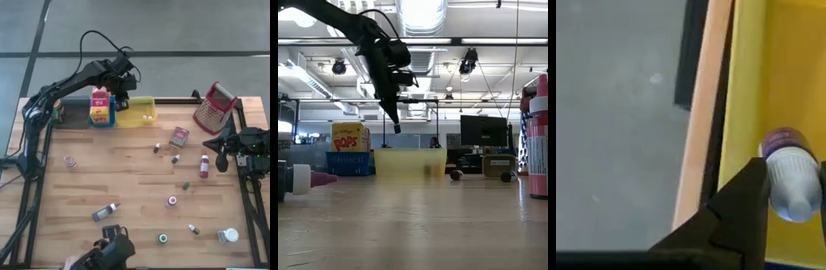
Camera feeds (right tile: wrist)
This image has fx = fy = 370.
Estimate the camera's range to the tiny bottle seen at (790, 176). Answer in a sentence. The tiny bottle seen at (790, 176) has a depth from the camera of 0.10m.
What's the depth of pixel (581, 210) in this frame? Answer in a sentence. Pixel (581, 210) appears at a camera distance of 1.33m.
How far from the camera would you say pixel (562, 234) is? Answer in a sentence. The estimated depth of pixel (562, 234) from the camera is 1.36m.
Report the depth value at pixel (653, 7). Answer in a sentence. The distance between the lens and pixel (653, 7) is 1.19m.
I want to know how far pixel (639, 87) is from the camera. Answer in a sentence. The estimated depth of pixel (639, 87) from the camera is 1.22m.
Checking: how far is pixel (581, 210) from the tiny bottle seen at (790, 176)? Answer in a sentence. Between pixel (581, 210) and the tiny bottle seen at (790, 176), the distance is 1.31m.
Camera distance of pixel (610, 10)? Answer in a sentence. The depth of pixel (610, 10) is 1.25m.
